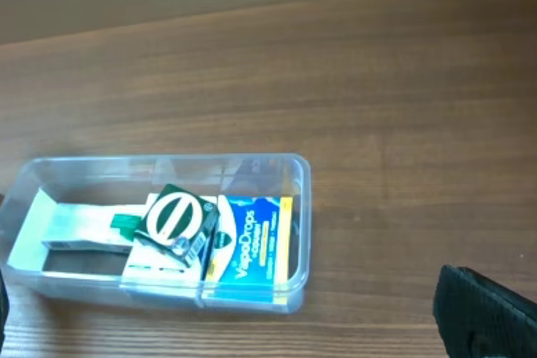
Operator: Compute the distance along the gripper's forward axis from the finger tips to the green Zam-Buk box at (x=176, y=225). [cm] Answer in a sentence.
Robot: Only counting the approach direction, the green Zam-Buk box at (x=176, y=225) is forward of the fingertip plane by 28.0 centimeters.
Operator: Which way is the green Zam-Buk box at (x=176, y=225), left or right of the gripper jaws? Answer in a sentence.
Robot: Relative to the gripper, the green Zam-Buk box at (x=176, y=225) is on the left.
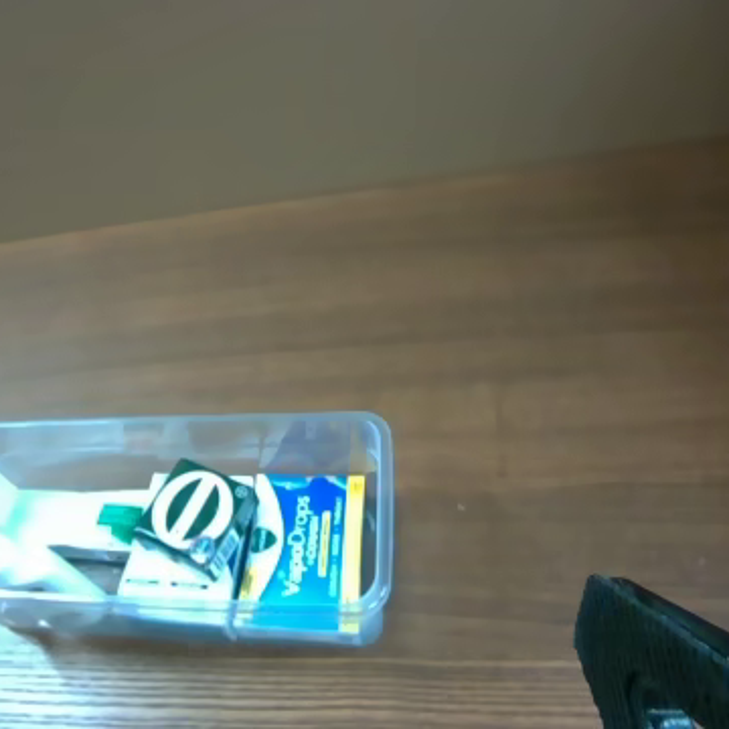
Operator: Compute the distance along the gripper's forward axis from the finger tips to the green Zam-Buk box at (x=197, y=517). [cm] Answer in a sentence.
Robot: Only counting the approach direction, the green Zam-Buk box at (x=197, y=517) is forward of the fingertip plane by 28.1 centimeters.
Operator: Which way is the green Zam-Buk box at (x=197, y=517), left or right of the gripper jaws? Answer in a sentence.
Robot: Relative to the gripper, the green Zam-Buk box at (x=197, y=517) is on the left.
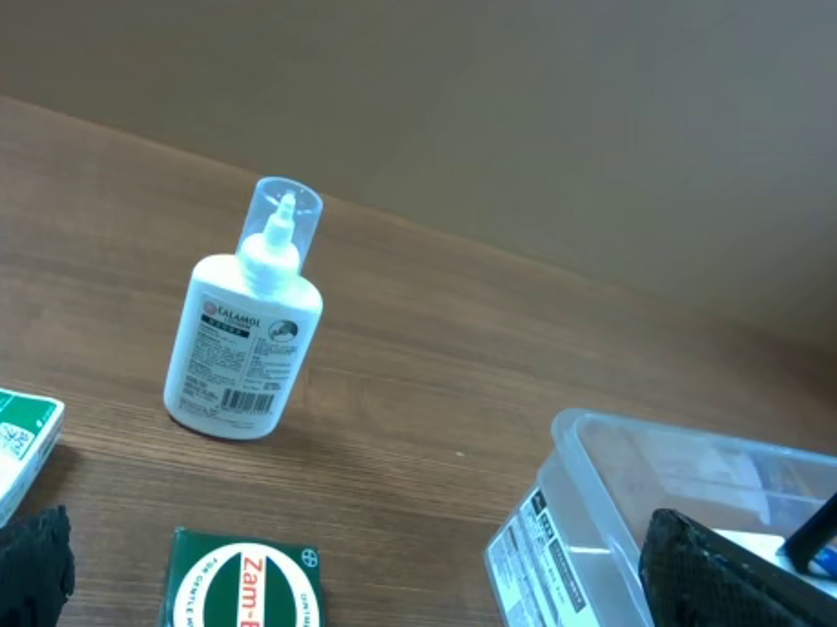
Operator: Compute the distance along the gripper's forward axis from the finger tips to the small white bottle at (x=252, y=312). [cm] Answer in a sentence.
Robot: Only counting the approach direction, the small white bottle at (x=252, y=312) is forward of the fingertip plane by 17.0 centimeters.
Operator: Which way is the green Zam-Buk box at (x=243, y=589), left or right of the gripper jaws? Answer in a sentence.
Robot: Relative to the gripper, the green Zam-Buk box at (x=243, y=589) is on the left.
